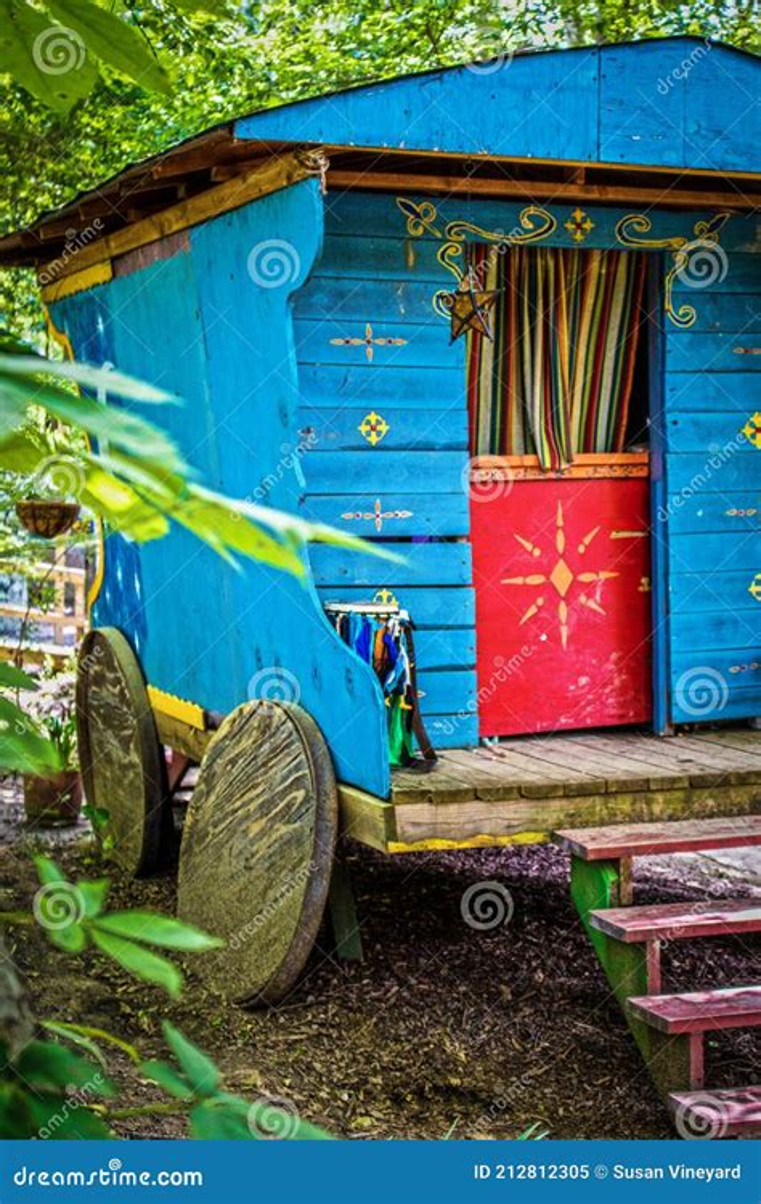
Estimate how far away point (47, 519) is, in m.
8.219
